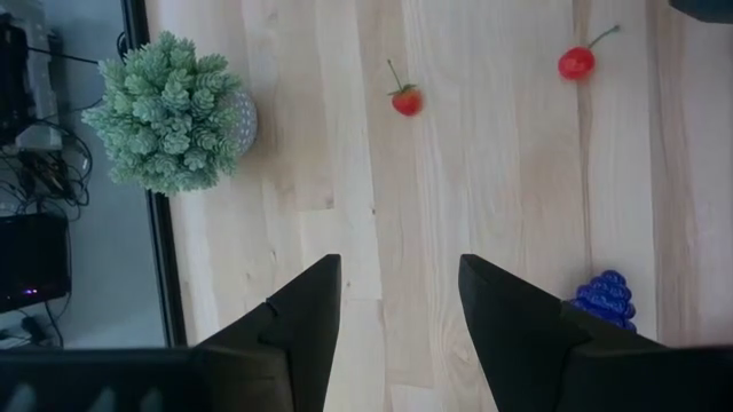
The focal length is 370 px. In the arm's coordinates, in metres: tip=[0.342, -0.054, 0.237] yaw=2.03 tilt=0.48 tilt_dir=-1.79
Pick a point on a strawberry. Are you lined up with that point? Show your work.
Strawberry: pixel (408, 96)
Where the gripper would land: (483, 216)
Gap right in the image ≈ -0.067 m
Gap up in the image ≈ 0.111 m
Image right, in the arm's axes = (cos(yaw), sin(yaw)) = (cos(2.03), sin(2.03)) = (-0.443, 0.896)
Image up, in the arm's axes = (-sin(yaw), cos(yaw)) = (-0.896, -0.443)
Move = gap right × image right + gap up × image up = -0.067 × (-0.443, 0.896) + 0.111 × (-0.896, -0.443) = (-0.070, -0.109) m
New position = tip + move = (0.342, -0.054) + (-0.070, -0.109) = (0.272, -0.163) m
Length of the move = √((-0.070)² + (-0.109)²) = 0.130 m
Lined up (within 0.02 m)? 0.130 ≥ 0.02, so no
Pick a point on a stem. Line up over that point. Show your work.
Stem: pixel (614, 29)
Where the gripper would land: (483, 216)
Gap right in the image ≈ 0.098 m
Gap up in the image ≈ 0.148 m
Image right, in the arm's axes = (cos(yaw), sin(yaw)) = (cos(2.03), sin(2.03)) = (-0.443, 0.896)
Image up, in the arm's axes = (-sin(yaw), cos(yaw)) = (-0.896, -0.443)
Move = gap right × image right + gap up × image up = 0.098 × (-0.443, 0.896) + 0.148 × (-0.896, -0.443) = (-0.176, 0.022) m
New position = tip + move = (0.342, -0.054) + (-0.176, 0.022) = (0.166, -0.032) m
Length of the move = √((-0.176)² + 0.022²) = 0.177 m
Lined up already (within 0.02 m)? 0.177 ≥ 0.02, so no
